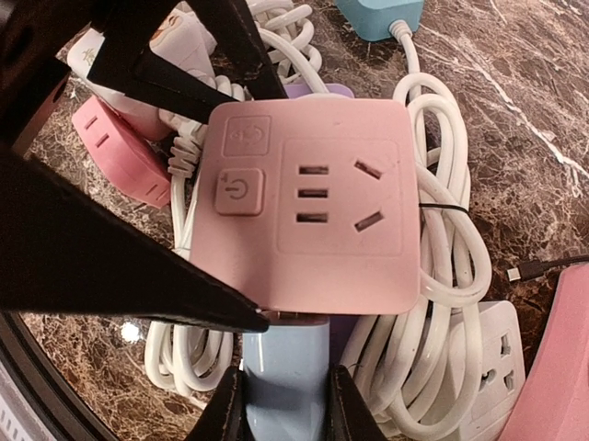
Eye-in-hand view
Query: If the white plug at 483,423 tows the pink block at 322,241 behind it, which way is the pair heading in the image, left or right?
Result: right
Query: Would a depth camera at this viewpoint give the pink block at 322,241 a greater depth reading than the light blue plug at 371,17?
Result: no
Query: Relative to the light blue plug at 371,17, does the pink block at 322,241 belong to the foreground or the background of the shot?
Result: the foreground
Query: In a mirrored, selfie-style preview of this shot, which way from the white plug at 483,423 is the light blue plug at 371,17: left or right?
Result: right
